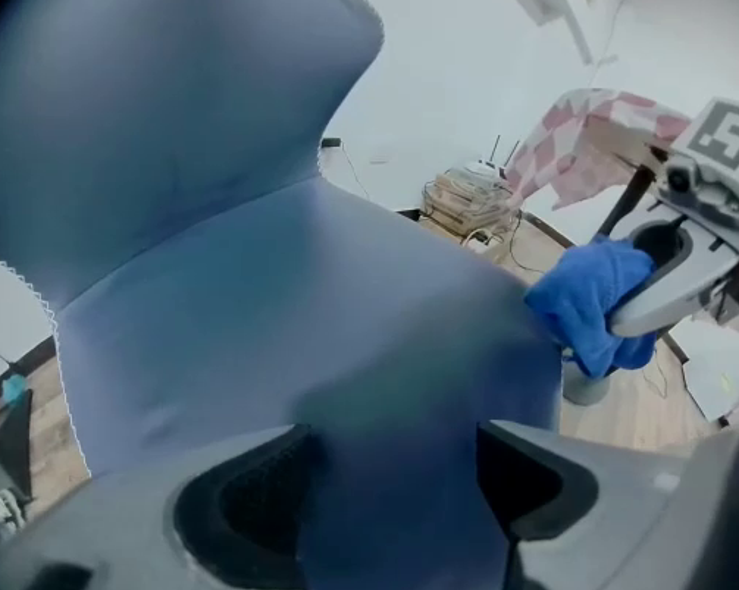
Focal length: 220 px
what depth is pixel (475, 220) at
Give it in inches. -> 35.5
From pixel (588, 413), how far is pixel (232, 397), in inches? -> 38.4
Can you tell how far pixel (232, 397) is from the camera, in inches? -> 4.2
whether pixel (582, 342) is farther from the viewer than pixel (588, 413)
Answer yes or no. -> No.
